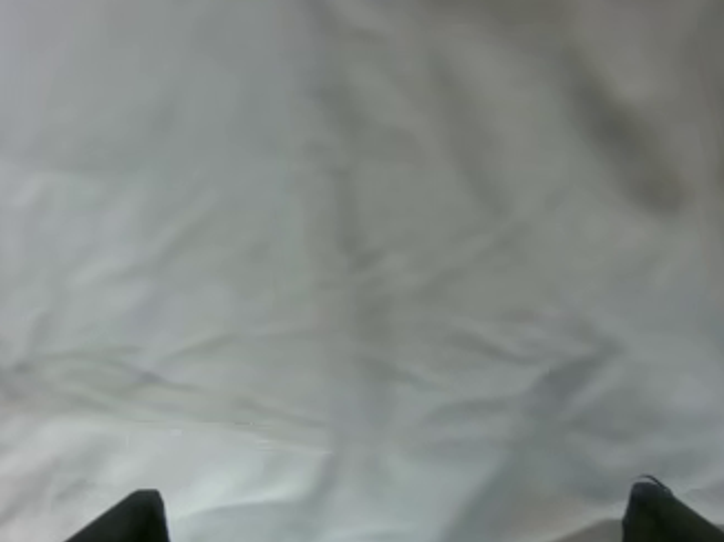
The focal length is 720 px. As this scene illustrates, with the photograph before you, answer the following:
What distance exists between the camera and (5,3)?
20.6 cm

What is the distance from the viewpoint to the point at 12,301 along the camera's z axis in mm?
255

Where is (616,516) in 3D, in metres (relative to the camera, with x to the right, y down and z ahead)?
(0.063, 0.061, 0.175)

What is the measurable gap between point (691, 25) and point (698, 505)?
0.352 feet

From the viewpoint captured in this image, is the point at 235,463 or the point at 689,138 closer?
the point at 689,138

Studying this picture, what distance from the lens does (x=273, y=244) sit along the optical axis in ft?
0.633

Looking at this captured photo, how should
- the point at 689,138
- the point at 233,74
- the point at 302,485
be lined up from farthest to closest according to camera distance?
the point at 302,485 > the point at 233,74 > the point at 689,138

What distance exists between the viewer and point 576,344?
163 millimetres

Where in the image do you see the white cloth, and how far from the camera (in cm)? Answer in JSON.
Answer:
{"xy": [397, 220], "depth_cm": 17.3}

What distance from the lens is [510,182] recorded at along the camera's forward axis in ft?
0.514

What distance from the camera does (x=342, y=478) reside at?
21.3cm

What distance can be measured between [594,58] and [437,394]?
9.1 centimetres

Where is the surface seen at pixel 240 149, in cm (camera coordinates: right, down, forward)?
(-3.1, -3.1, 18.7)

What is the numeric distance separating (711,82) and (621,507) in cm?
10.2

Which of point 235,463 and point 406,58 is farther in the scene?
point 235,463

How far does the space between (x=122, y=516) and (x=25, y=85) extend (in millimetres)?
169

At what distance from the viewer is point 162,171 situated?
0.201 meters

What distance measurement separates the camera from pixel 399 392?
19.1cm
